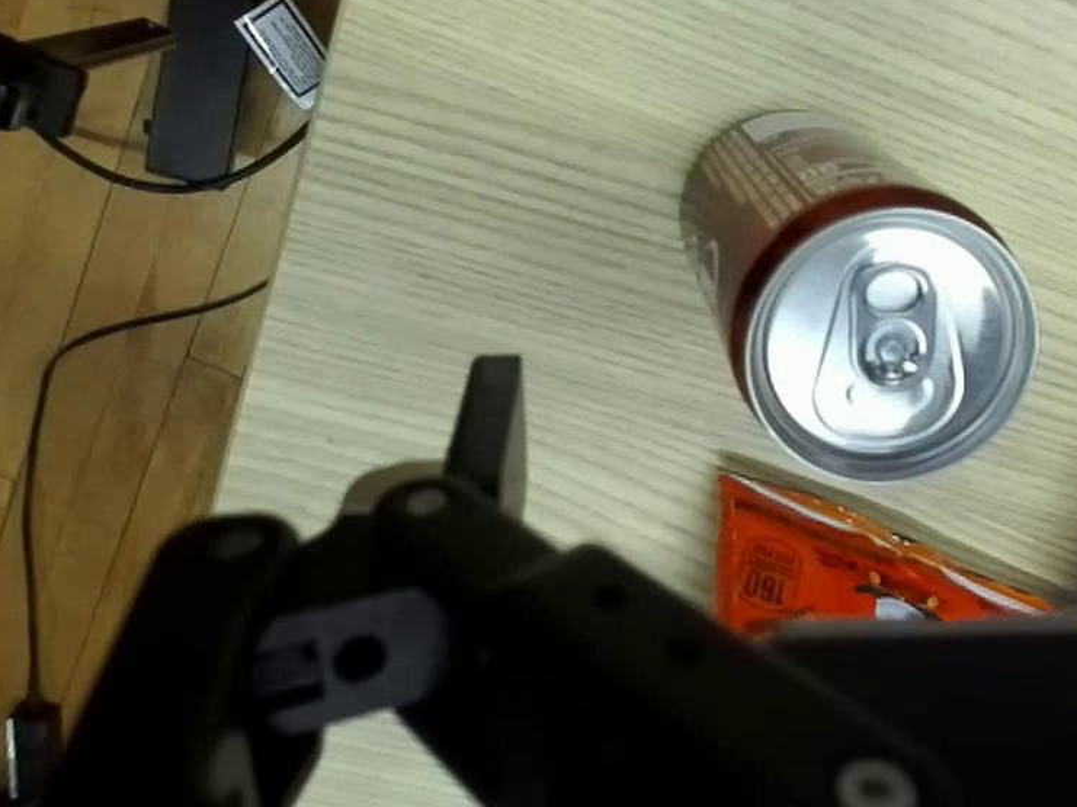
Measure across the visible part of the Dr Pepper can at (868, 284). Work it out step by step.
True size ≈ 5.1 cm
Endpoints: (725, 339), (995, 236)
Size in the image = √((995 - 725)² + (339 - 236)²) = 289 px
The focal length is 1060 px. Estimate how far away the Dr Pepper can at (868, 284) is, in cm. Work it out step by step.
Distance from the camera = focal length · true size / size in the image = 1060 · 5.1 / 289 = 18.7 cm
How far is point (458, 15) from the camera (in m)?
0.273
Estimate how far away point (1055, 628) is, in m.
0.093
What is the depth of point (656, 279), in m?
0.297
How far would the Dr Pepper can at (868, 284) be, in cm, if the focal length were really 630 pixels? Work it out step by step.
Distance from the camera = focal length · true size / size in the image = 630 · 5.1 / 289 = 11.1 cm
